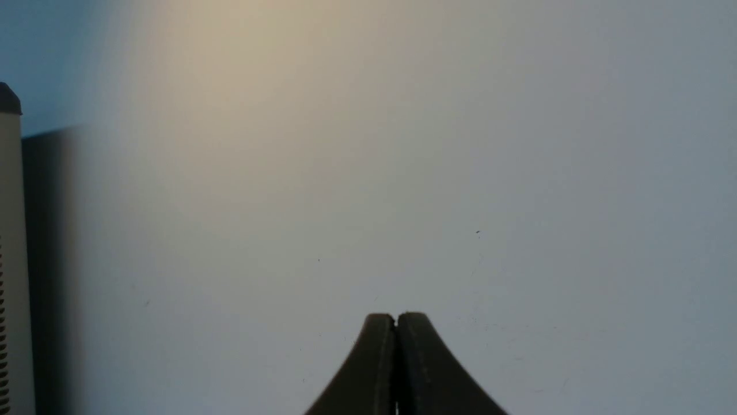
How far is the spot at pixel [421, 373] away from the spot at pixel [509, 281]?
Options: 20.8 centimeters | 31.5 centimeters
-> 20.8 centimeters
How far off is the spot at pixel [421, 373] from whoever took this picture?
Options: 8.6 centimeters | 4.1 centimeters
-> 8.6 centimeters
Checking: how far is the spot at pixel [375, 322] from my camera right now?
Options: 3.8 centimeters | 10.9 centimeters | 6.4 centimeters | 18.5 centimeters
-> 10.9 centimeters
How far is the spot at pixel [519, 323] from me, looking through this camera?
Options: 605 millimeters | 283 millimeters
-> 283 millimeters
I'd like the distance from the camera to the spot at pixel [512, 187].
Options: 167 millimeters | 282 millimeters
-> 282 millimeters
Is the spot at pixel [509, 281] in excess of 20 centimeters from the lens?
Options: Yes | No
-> Yes
